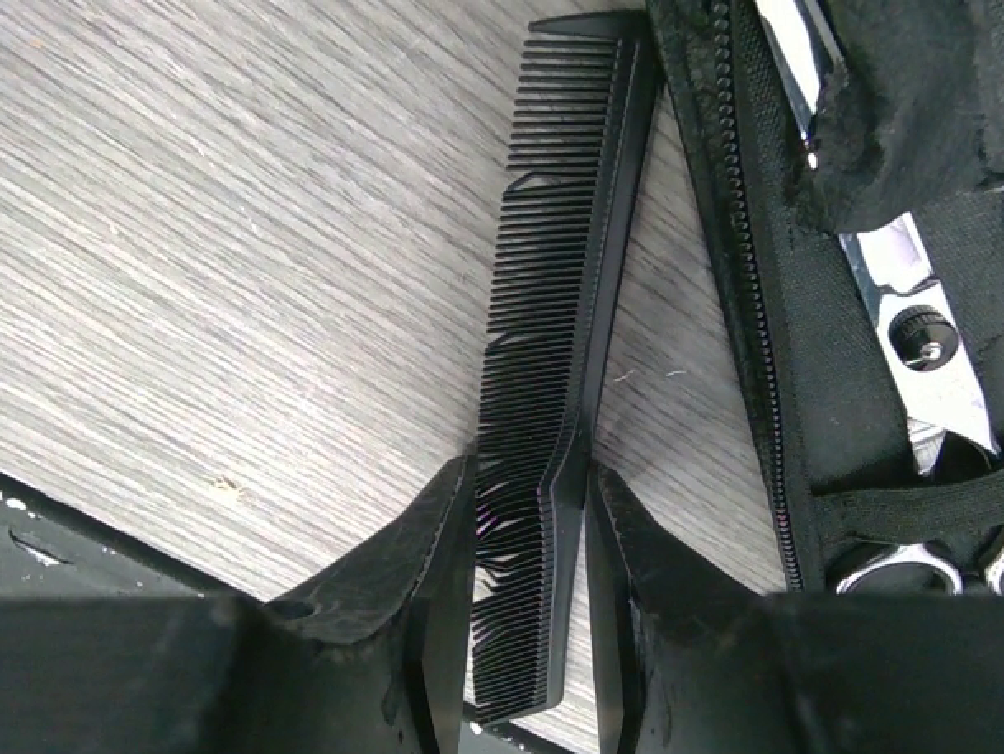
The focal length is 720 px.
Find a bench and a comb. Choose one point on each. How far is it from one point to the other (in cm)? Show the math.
Bench: at (178, 248), depth ≈ 12.7 cm
Comb: at (572, 231), depth ≈ 11.7 cm
Difference across the image ≈ 7.0 cm
Depth difference = 12.7 − 11.7 = 1.0 cm
Straight-line distance = √(difference across the image² + depth difference²) = √(7.0² + 1.0²) = 7.1 cm
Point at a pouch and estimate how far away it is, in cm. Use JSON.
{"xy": [747, 281], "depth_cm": 11.1}
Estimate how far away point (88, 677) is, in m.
0.032
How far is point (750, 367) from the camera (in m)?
0.121
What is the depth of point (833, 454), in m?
0.131
